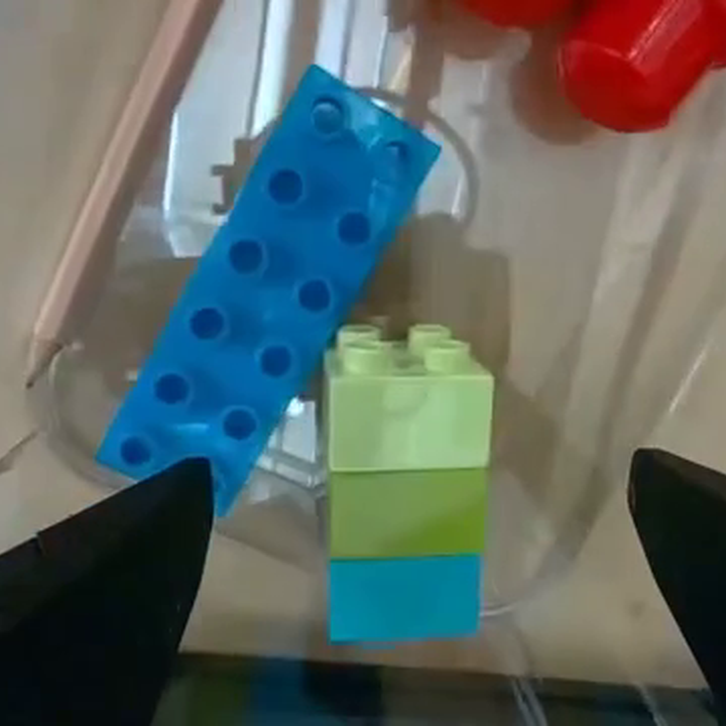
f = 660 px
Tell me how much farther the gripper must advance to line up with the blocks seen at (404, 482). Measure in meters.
Approx. 0.010 m.
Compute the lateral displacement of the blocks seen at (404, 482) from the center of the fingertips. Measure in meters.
Best guess: 0.003 m left.
